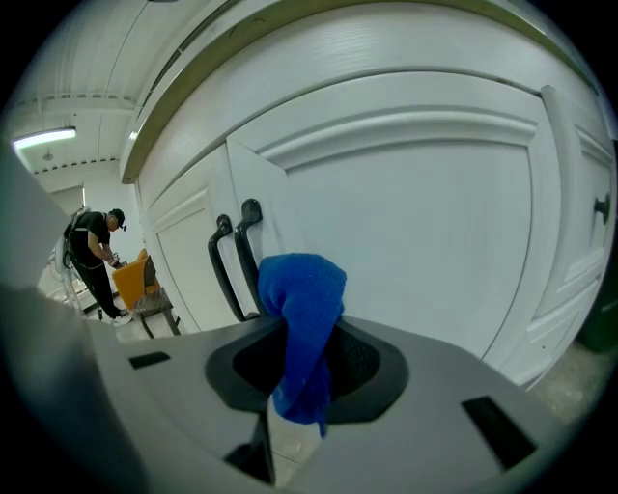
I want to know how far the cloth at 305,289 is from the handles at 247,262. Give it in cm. 4.5
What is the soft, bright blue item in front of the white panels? A cloth
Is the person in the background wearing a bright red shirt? No, it's black.
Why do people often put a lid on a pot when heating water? It traps heat, so water boils faster.
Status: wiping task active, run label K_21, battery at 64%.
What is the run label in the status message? The run label is K_21.
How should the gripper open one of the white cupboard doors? Grip its black handle and pull gently.
